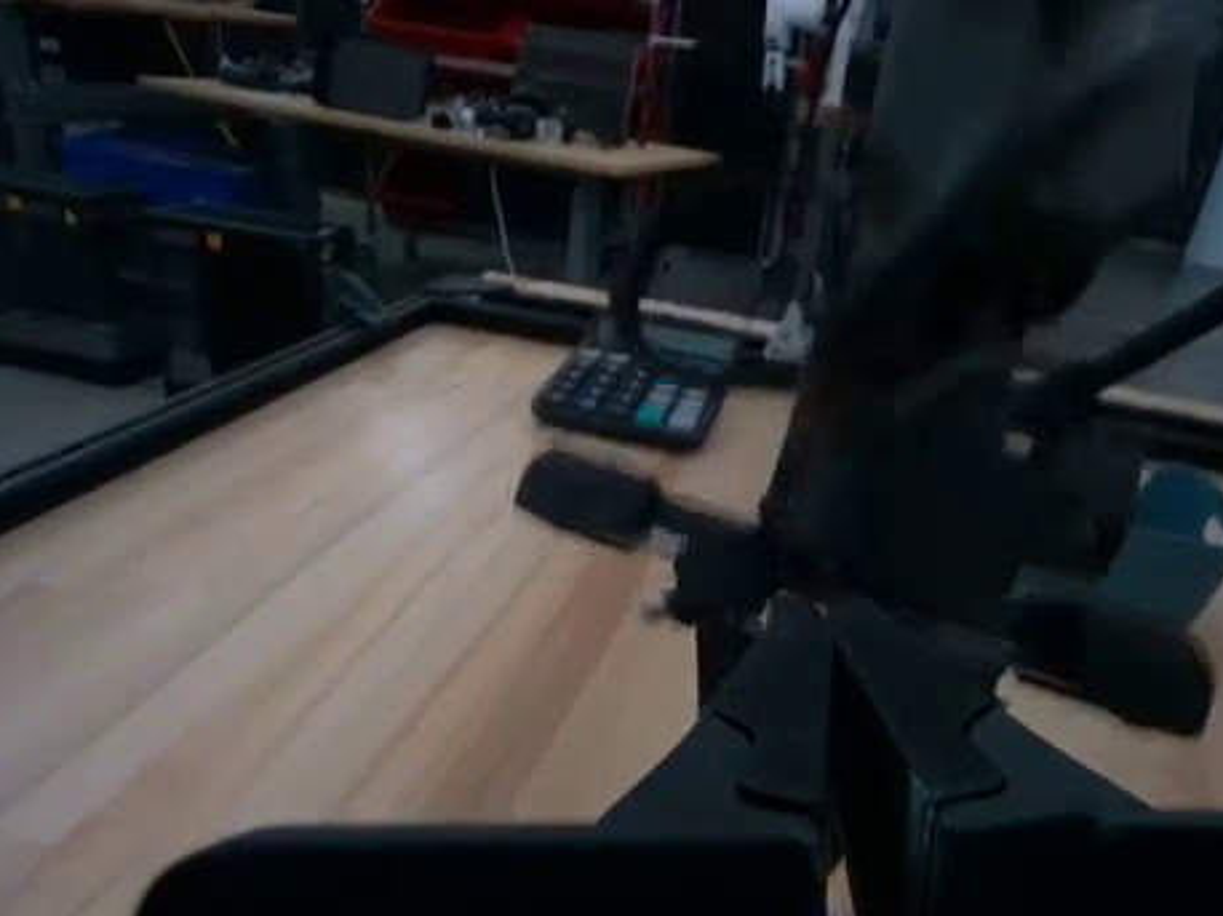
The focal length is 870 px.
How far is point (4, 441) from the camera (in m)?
2.13
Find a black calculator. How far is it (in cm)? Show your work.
Position in the image: (626, 396)
Endpoints: (542, 385), (720, 407)
Size in pixels = √((720 - 542)² + (407 - 385)²) = 179 px
Real size ≈ 12.1 cm
Distance from the camera = focal length × real size / size in pixels = 870 × 12.1 / 179 = 58.8 cm
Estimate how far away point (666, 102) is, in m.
3.31
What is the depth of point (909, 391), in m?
0.17
